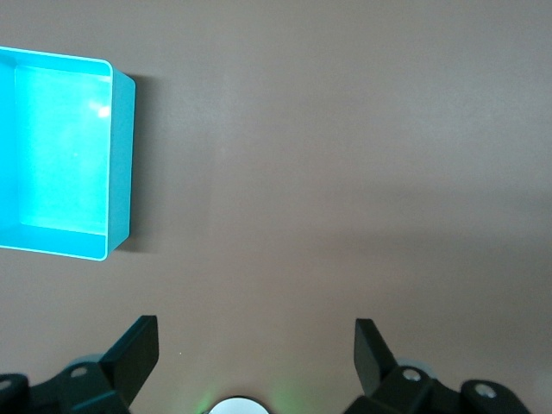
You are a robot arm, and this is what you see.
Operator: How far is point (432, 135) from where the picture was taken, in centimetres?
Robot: 60.6 centimetres
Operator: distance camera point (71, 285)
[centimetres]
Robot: 68.2 centimetres
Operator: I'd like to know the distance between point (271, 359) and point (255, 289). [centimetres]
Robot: 16.0 centimetres
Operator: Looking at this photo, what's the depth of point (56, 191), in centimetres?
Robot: 64.2 centimetres
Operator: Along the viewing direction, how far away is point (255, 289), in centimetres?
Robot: 67.2 centimetres
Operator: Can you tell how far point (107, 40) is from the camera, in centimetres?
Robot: 58.9 centimetres
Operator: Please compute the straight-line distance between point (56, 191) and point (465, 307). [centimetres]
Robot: 84.0 centimetres
